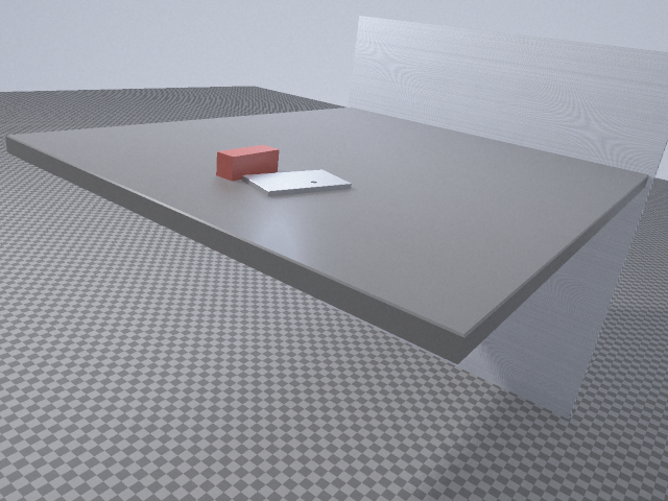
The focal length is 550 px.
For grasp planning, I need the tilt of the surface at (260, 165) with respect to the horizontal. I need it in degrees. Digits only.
90
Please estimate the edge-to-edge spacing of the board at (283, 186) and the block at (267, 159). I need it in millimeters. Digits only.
5
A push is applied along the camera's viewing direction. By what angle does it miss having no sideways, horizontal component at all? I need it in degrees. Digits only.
67
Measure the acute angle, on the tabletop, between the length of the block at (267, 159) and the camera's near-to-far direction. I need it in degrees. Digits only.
34
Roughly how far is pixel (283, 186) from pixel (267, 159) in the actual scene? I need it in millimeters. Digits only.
88
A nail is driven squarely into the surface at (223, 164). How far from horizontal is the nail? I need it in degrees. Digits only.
0
